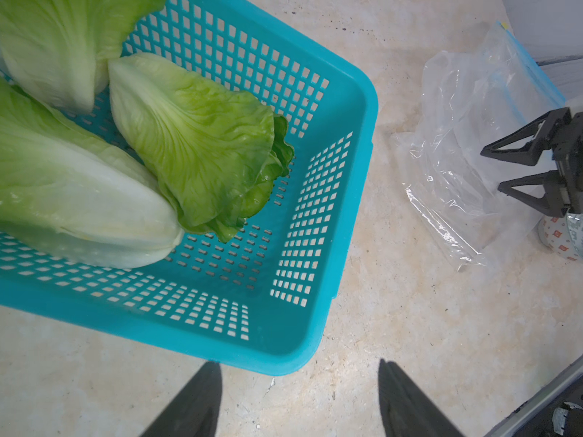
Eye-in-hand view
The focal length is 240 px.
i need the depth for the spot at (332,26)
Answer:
366 mm
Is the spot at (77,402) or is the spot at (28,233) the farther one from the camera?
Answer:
the spot at (77,402)
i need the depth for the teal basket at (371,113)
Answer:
234 mm
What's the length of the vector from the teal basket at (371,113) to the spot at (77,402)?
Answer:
364 mm
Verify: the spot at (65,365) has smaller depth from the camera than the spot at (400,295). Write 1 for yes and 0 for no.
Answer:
1
